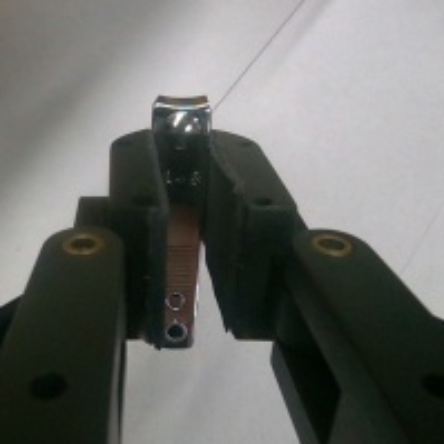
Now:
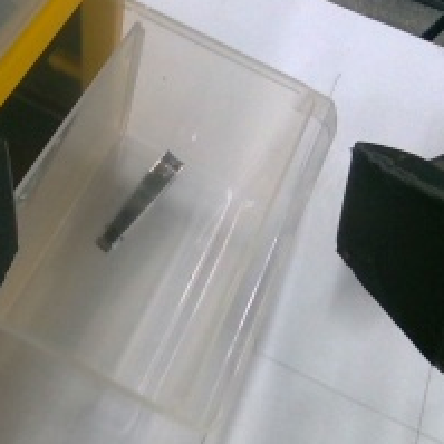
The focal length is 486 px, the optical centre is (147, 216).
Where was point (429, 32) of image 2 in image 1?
out of view
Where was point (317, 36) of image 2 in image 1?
out of view
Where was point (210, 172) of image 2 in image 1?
out of view
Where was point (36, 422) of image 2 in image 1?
out of view
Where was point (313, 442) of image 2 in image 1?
[429, 16]
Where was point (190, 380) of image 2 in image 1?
out of view
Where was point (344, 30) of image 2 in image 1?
out of view
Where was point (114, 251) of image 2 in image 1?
out of view
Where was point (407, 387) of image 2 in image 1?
out of view
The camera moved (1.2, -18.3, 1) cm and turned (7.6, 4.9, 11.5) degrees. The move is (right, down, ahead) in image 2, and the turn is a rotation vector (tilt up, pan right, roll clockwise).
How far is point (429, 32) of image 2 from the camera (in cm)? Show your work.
Same point in image 1: out of view, so can't triangulate
Estimated depth ≈ 84.0 cm
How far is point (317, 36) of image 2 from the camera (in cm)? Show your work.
Same point in image 1: out of view, so can't triangulate
Estimated depth ≈ 32.4 cm
